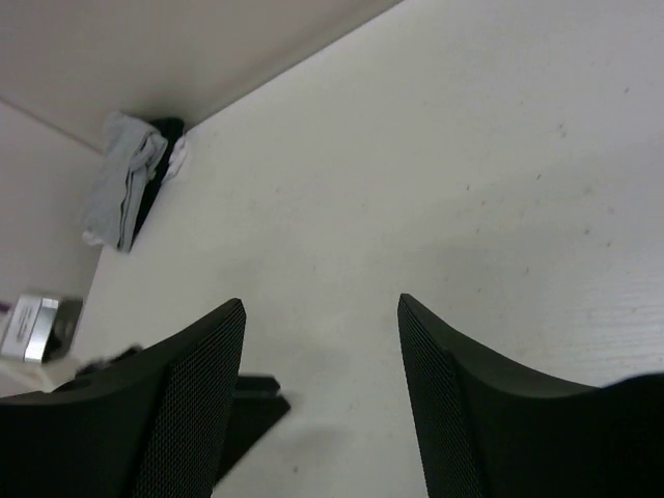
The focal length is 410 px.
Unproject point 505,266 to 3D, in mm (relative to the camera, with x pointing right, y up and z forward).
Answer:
(122, -10, 288)

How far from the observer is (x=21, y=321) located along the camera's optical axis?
0.238m

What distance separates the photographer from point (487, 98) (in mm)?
349

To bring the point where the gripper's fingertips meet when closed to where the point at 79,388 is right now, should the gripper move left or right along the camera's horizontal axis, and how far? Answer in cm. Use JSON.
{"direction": "left", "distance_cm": 4.1}

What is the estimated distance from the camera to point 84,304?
754 millimetres

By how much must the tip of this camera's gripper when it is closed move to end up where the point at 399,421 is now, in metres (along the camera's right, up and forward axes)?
(0.053, -0.104, 0.146)

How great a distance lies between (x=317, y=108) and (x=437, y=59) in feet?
0.507

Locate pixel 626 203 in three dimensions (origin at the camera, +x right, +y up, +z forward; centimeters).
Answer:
(18.5, 3.1, 25.6)

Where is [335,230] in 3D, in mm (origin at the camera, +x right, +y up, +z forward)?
(2, 21, 403)

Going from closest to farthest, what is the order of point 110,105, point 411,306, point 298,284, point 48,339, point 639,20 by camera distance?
point 411,306
point 48,339
point 639,20
point 298,284
point 110,105

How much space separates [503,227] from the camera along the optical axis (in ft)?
0.982

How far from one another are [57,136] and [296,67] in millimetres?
541

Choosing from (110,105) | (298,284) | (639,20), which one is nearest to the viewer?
(639,20)

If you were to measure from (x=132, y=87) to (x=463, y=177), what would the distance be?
585 millimetres

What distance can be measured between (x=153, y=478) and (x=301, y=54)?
588mm

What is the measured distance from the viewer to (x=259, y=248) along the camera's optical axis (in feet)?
1.531

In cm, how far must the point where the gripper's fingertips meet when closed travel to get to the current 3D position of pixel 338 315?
21.7

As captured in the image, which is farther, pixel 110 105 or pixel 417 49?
pixel 110 105

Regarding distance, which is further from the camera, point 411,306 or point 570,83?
point 570,83

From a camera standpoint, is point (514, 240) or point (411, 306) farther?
point (514, 240)

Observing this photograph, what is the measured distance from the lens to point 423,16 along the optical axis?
0.438 meters

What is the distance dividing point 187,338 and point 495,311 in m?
0.233

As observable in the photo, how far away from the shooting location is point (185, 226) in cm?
59.2

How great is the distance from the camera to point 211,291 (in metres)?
0.495

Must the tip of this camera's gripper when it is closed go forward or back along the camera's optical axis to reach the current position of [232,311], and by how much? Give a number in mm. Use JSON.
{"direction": "back", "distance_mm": 19}

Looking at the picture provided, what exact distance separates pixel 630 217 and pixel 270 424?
0.850ft

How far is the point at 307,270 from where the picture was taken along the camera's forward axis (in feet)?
1.335
